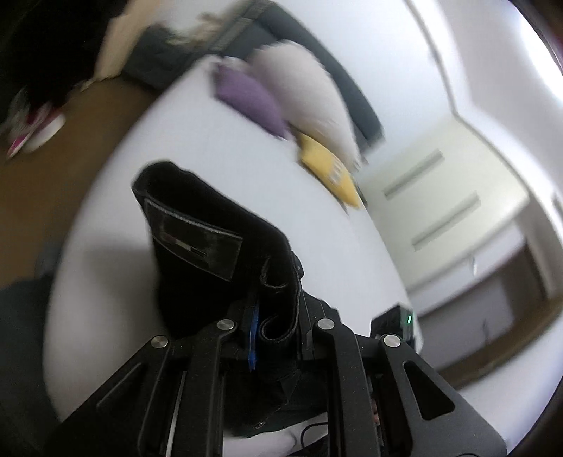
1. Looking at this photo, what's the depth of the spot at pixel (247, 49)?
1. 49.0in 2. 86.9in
1
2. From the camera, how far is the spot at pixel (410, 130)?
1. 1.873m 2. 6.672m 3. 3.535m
1
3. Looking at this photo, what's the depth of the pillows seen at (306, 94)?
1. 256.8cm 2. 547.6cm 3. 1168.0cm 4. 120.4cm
4
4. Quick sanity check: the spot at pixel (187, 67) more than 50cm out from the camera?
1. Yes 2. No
1
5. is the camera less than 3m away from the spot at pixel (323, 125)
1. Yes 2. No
1
